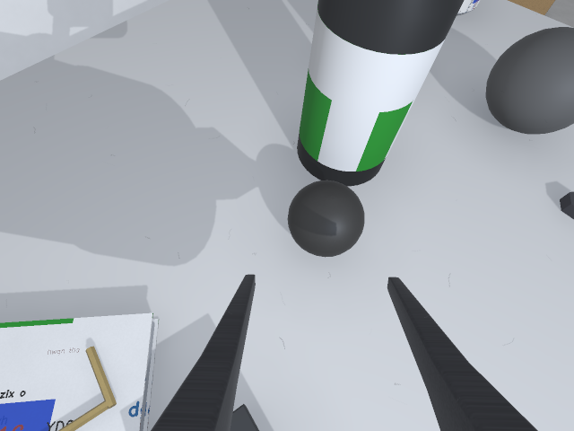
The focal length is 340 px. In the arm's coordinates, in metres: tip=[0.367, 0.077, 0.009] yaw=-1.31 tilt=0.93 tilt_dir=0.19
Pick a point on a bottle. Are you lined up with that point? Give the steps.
Bottle: at (366, 81)
Spot straight below the gripper: (304, 317)
Error right in the picture ~ 0.018 m
Error up in the picture ~ 0.083 m
Picture right, in the arm's axes = (cos(yaw), sin(yaw)) = (cos(-1.31), sin(-1.31)) = (0.258, -0.966)
Picture up, in the arm's axes = (-sin(yaw), cos(yaw)) = (0.966, 0.258)
Move = error right * picture right + error up * picture up = 0.018 * (0.258, -0.966) + 0.083 * (0.966, 0.258) = (0.085, 0.004) m
New position = tip + move = (0.367, 0.077) + (0.085, 0.004) = (0.452, 0.081) m
Length of the move = sqrt(0.085**2 + 0.004**2) = 0.085 m
Lined up (within 0.02 m)? 0.085 >= 0.02, so no
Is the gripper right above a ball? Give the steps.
Ball: at (326, 218)
Spot straight below the gripper: (304, 317)
Error right in the picture ~ 0.006 m
Error up in the picture ~ 0.036 m
Picture right, in the arm's axes = (cos(yaw), sin(yaw)) = (cos(-1.31), sin(-1.31)) = (0.258, -0.966)
Picture up, in the arm's axes = (-sin(yaw), cos(yaw)) = (0.966, 0.258)
Move = error right * picture right + error up * picture up = 0.006 * (0.258, -0.966) + 0.036 * (0.966, 0.258) = (0.036, 0.003) m
New position = tip + move = (0.367, 0.077) + (0.036, 0.003) = (0.403, 0.080) m
Length of the move = sqrt(0.036**2 + 0.003**2) = 0.036 m
Lined up (within 0.02 m)? 0.036 >= 0.02, so no
